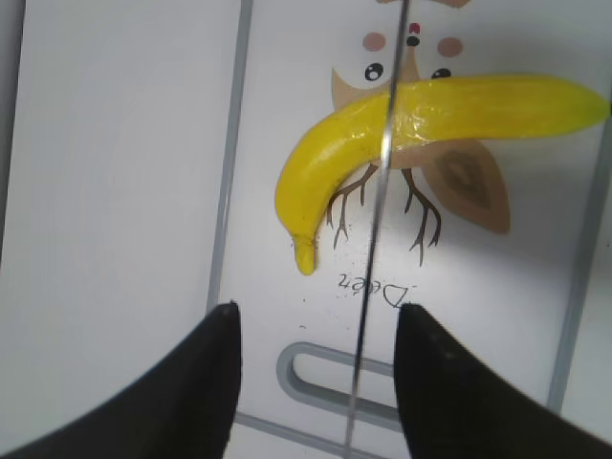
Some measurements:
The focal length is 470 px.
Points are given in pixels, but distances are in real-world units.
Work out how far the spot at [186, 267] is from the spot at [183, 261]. approx. 0.5 cm
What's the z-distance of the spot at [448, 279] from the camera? approx. 27.6 cm
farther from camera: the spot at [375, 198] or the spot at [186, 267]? the spot at [186, 267]
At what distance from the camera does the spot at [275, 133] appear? approx. 29.7 cm
